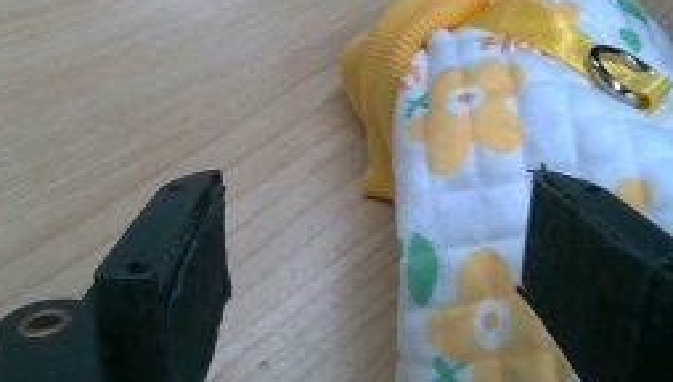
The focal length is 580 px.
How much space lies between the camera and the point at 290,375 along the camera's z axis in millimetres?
153

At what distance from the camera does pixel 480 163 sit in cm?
12.7

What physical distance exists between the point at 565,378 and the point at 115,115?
0.151 m

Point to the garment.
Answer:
[576,168]

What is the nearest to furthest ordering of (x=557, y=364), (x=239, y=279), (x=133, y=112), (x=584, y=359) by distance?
(x=584, y=359), (x=557, y=364), (x=239, y=279), (x=133, y=112)

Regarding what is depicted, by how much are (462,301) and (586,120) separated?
47 millimetres

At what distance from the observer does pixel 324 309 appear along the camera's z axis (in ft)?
0.539

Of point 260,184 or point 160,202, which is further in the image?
point 260,184

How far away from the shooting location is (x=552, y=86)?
13.2 cm

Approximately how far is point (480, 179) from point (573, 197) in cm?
4.2

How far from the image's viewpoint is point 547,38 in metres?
0.145

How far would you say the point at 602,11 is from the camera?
0.525 ft

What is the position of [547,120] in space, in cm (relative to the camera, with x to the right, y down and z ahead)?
(4.6, -1.5, 12.7)

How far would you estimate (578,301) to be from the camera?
0.267 feet

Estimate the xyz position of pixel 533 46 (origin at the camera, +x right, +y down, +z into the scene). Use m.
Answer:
(0.048, -0.036, 0.142)

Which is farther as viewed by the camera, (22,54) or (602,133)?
(22,54)

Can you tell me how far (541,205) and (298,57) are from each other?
0.141 metres

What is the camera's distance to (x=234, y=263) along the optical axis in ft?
0.547
